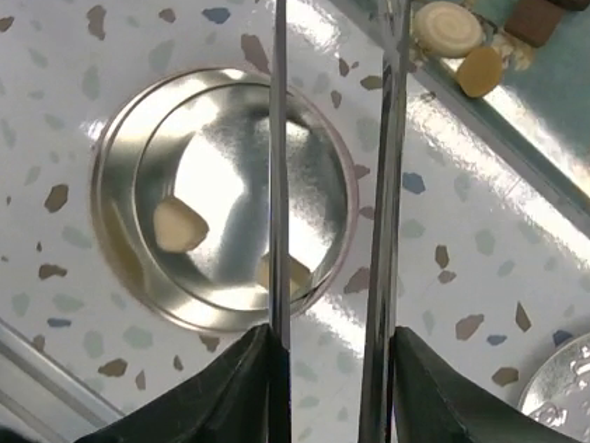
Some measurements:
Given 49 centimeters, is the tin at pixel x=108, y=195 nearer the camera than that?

yes

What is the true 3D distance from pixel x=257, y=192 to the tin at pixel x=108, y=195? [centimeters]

Looks like 8.3 centimeters.

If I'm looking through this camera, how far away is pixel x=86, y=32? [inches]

About 13.7 inches from the camera.

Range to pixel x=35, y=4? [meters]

0.351 meters.

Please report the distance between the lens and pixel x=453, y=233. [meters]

Somewhere near 0.322 meters.

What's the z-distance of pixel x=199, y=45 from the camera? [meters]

The depth is 0.337 meters.

